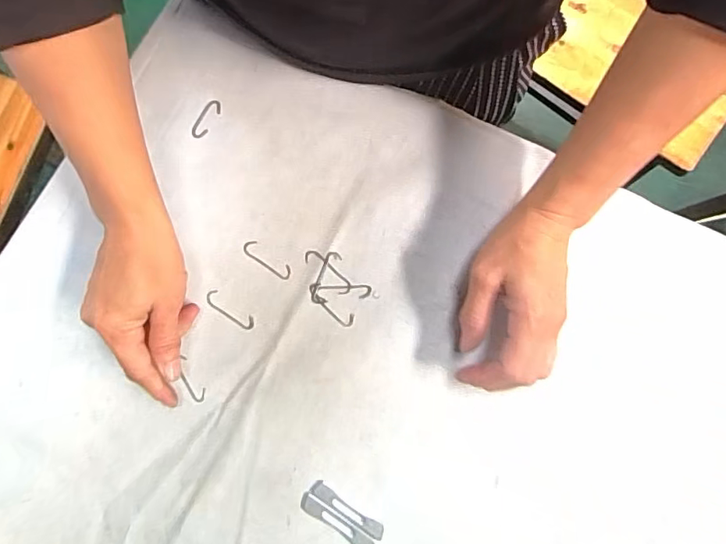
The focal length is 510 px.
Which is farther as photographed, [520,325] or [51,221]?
[51,221]

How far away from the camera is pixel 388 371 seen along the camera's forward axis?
0.388m

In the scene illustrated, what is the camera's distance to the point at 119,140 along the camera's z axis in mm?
308

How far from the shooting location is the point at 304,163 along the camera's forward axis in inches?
16.07

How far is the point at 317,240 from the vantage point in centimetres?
40.1

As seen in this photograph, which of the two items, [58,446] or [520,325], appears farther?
[58,446]

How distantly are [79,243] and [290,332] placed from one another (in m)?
0.187

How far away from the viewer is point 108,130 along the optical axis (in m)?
0.303

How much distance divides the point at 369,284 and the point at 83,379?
22.9cm

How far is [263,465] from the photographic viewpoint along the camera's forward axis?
1.255ft

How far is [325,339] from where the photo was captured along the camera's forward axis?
39.2 cm

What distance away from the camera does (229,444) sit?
1.259 ft

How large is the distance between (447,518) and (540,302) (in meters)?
0.173

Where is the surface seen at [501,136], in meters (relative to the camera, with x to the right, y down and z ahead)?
(0.112, -0.110, 0.404)

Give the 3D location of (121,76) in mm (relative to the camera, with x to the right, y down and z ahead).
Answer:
(-150, -122, 308)

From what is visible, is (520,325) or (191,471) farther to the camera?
(191,471)

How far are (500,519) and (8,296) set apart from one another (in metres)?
0.412

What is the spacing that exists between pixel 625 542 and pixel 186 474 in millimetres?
317

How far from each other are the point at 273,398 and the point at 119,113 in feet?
0.733

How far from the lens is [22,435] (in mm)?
388

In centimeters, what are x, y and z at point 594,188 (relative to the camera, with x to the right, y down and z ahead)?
(14.5, -5.3, 31.5)
